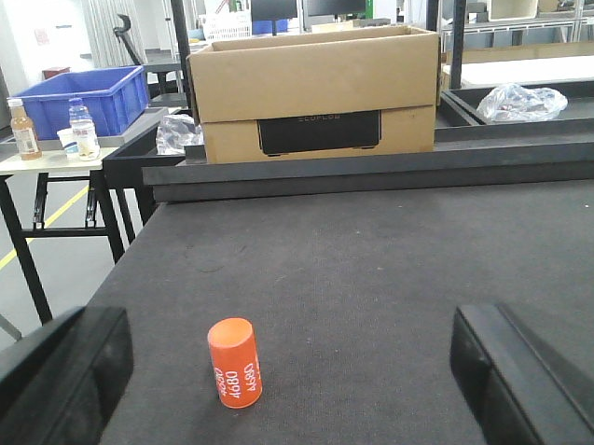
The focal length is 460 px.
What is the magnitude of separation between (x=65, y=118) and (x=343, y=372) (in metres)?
1.347

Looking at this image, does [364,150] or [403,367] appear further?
[364,150]

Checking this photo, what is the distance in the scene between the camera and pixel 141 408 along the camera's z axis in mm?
493

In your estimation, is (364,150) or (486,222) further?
(364,150)

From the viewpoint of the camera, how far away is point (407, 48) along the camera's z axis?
838mm

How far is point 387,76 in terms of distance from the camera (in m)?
0.858

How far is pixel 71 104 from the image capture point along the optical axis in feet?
4.462

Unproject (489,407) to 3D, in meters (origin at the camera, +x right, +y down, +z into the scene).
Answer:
(0.035, 0.033, 0.087)

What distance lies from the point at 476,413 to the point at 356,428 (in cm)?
39.2

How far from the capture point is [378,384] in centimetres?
49.6

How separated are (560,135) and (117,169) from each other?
118.0cm

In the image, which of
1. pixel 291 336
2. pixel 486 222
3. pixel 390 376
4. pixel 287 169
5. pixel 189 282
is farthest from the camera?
pixel 287 169

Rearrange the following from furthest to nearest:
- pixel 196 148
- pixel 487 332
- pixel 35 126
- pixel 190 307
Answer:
pixel 35 126 → pixel 196 148 → pixel 190 307 → pixel 487 332

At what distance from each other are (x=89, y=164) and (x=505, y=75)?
1788 millimetres

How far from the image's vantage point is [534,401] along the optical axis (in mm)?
77

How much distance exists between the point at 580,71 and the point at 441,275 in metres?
1.882

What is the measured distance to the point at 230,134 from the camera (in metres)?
0.909

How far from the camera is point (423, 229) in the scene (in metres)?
0.784

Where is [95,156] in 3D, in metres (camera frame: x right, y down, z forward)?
(-0.604, -0.199, 1.380)

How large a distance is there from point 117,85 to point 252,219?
37.99 inches

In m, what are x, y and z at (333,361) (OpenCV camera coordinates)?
(0.041, 0.155, 0.530)

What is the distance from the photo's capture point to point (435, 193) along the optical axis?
90.3cm

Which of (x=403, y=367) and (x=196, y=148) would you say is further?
(x=196, y=148)
